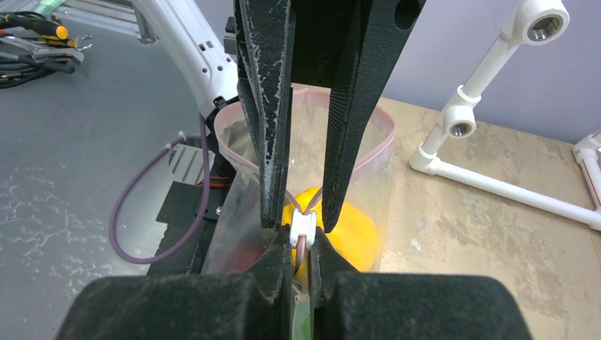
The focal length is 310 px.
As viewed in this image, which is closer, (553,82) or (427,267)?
(427,267)

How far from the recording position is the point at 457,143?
2.020 feet

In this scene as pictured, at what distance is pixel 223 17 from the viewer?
61.3 cm

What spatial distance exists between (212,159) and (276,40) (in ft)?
1.296

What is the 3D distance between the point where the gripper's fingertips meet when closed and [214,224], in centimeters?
30.9

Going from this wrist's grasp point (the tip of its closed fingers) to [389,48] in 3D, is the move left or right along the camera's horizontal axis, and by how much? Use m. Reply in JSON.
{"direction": "right", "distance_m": 0.029}

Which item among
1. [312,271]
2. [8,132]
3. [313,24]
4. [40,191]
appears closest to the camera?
[312,271]

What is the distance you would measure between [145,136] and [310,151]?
266 millimetres

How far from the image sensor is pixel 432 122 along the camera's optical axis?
0.636 metres

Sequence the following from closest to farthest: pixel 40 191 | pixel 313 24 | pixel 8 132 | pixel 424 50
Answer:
pixel 313 24, pixel 40 191, pixel 8 132, pixel 424 50

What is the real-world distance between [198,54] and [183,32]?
0.028 m

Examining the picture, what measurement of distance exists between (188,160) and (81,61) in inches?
10.70

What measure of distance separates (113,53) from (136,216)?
0.359 m

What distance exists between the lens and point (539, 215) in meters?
0.548

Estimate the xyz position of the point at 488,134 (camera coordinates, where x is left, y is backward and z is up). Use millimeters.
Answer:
(-387, -648, 83)

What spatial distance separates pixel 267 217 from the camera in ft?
0.376

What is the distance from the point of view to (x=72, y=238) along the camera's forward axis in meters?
0.386

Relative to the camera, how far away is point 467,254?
478mm

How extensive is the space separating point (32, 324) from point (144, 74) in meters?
0.416

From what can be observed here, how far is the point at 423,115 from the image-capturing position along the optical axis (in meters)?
0.645

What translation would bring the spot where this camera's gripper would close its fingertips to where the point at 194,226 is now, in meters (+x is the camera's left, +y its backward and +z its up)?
(0.131, -0.218, -0.036)

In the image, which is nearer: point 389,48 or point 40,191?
point 389,48

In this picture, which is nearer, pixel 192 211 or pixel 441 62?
pixel 192 211

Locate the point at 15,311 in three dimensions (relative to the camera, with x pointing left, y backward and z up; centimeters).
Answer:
(31.8, -33.4, -15.0)

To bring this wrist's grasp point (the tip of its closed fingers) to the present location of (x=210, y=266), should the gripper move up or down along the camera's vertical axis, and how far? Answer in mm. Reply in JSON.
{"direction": "down", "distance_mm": 90}

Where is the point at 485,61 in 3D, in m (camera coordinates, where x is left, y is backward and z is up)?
(-0.219, -0.372, 0.138)

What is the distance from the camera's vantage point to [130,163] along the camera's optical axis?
457mm
